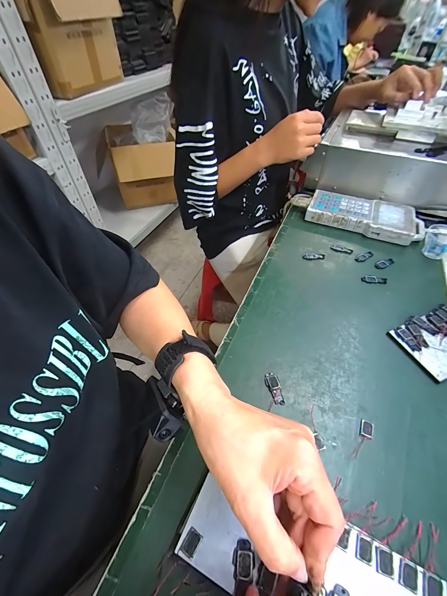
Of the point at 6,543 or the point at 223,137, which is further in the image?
the point at 223,137

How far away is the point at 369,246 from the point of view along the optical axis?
486 mm

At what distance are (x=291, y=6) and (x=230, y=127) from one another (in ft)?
0.991

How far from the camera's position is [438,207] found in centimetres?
51.5

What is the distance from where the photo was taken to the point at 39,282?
20.1 cm

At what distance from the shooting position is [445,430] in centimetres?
27.9

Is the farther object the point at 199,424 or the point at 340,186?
the point at 340,186

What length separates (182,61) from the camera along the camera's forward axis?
49.3 cm

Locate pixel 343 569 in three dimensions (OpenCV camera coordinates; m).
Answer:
(0.096, 0.218, 0.203)

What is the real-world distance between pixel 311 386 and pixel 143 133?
138.7 cm

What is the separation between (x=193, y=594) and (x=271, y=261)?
422mm

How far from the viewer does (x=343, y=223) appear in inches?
20.15

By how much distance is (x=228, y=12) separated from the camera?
499mm

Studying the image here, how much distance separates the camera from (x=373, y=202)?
53.2 centimetres

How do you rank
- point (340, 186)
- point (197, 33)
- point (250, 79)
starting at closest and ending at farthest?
1. point (197, 33)
2. point (250, 79)
3. point (340, 186)

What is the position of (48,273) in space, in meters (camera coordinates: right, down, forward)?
(-0.143, -0.020, 0.206)

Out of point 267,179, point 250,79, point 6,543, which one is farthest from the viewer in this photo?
point 267,179

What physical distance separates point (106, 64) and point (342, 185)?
911mm

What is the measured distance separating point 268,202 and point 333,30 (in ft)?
3.322

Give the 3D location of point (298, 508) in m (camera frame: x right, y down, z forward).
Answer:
(0.053, 0.147, 0.177)

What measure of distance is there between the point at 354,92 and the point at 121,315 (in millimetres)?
794

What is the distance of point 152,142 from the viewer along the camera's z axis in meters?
1.222

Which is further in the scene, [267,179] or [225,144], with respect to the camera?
[267,179]
